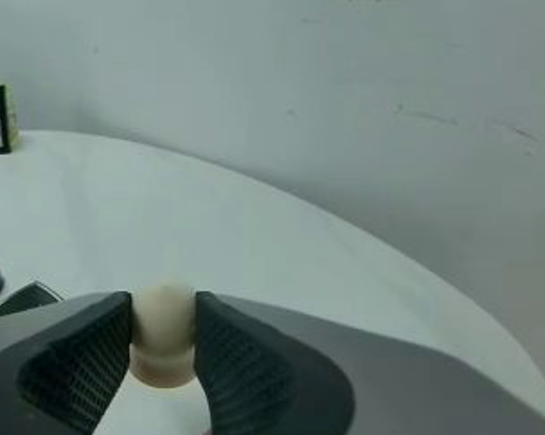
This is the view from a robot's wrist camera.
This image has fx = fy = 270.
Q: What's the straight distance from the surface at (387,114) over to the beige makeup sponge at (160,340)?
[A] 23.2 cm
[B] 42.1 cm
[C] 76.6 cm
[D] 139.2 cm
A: [B]
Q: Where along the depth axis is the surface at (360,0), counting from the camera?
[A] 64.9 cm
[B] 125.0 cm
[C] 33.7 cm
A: [C]
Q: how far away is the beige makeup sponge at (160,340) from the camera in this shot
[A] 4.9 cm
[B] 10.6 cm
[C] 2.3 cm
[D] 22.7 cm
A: [B]
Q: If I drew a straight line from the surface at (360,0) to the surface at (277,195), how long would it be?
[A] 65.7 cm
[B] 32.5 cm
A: [B]
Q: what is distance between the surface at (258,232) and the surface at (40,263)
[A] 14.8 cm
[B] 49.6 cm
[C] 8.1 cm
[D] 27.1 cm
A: [D]
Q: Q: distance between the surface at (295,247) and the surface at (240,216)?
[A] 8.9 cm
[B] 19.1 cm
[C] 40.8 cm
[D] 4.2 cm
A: [A]
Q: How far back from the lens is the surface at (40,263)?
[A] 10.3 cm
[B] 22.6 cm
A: [B]
